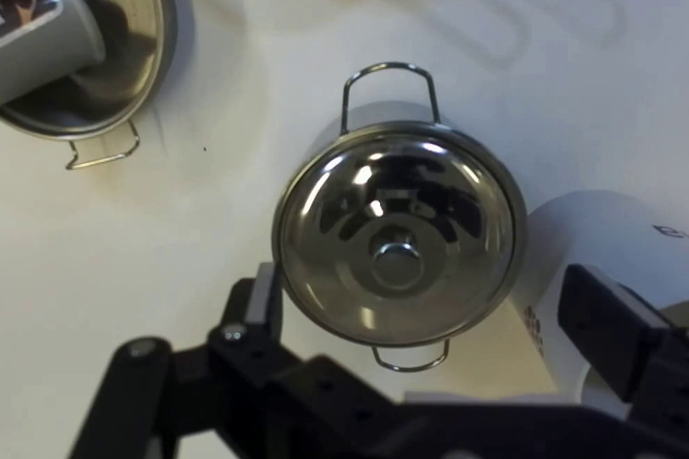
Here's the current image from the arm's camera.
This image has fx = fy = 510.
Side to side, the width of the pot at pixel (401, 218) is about 8.9 cm.
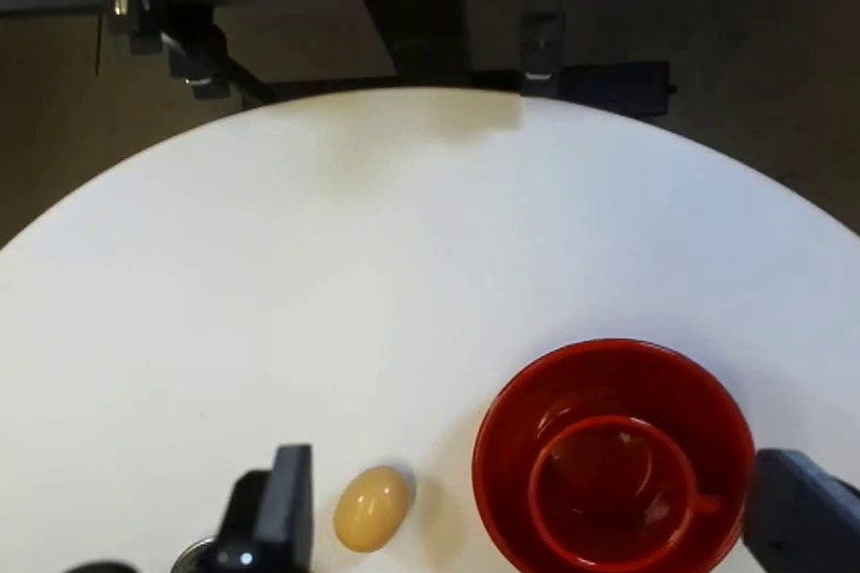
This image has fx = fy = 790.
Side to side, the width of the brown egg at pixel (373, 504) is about 4.4 cm.
